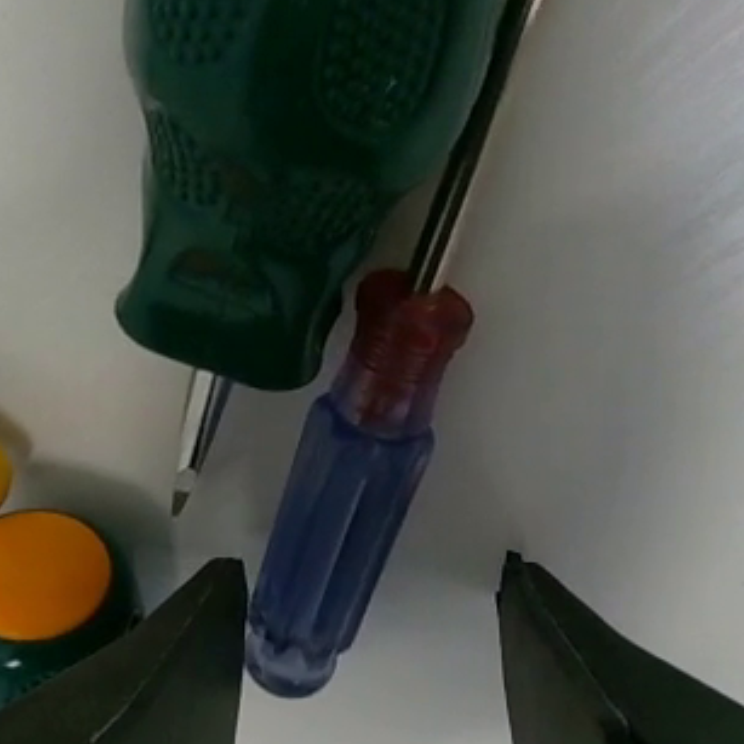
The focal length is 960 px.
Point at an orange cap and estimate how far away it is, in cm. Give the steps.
Location: (27, 587)
Endpoints: (31, 510), (31, 641)
Span in the image = 641 − 510 = 131 px
Physical span ≈ 1.9 cm
Depth = focal length × physical span / span in the image = 960 × 1.9 / 131 = 13.9 cm
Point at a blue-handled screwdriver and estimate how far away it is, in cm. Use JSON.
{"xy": [335, 522], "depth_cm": 13.1}
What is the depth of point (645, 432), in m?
0.133
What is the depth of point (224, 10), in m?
0.085
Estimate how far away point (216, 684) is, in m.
0.123
